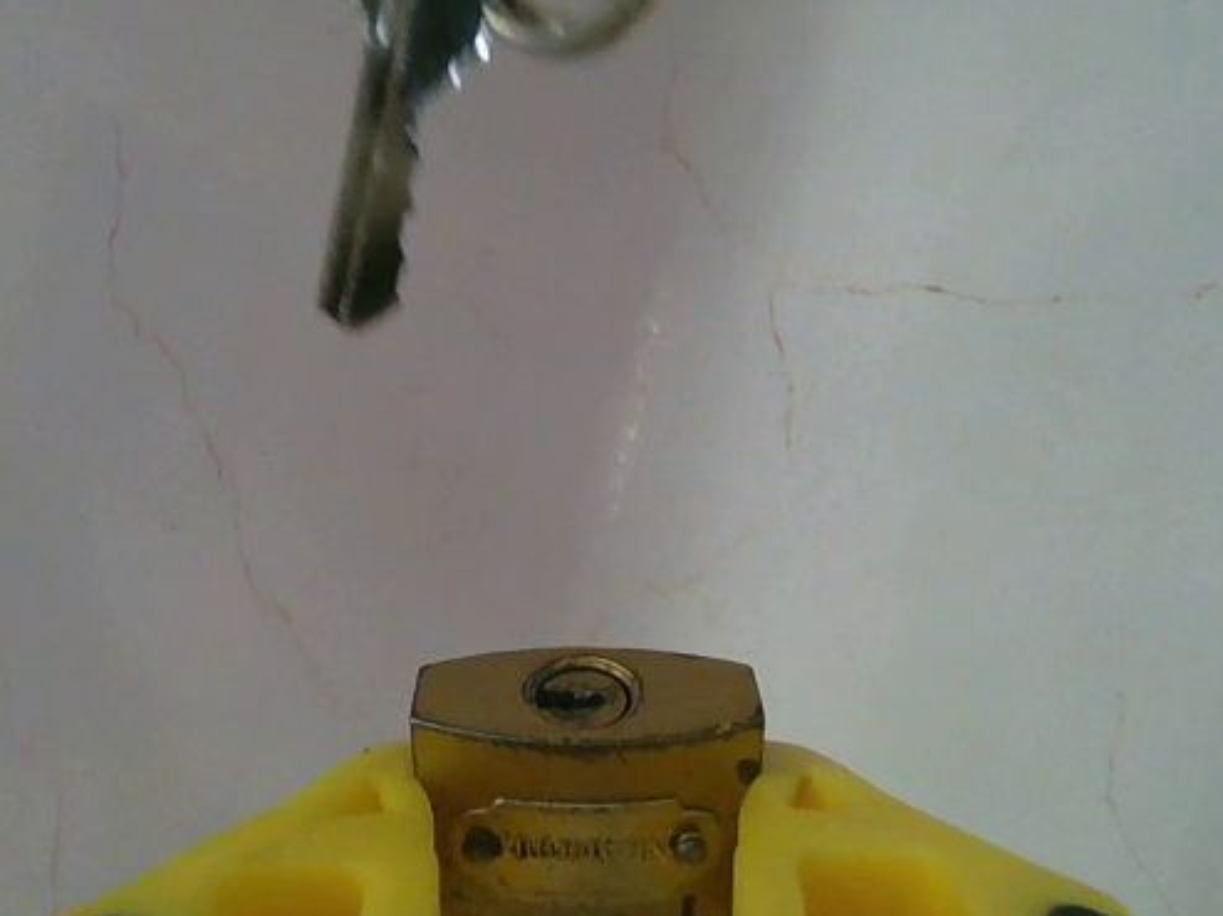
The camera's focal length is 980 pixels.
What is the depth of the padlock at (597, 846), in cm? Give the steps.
Actual size: about 2.2 cm
Edge pixels: (436, 846), (734, 846)
Size in pixels = 734 - 436 = 298 px
Depth = focal length * actual size / size in pixels = 980 * 2.2 / 298 = 7.2 cm
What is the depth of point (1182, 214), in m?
0.183
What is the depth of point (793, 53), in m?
0.227
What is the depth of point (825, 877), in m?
0.071
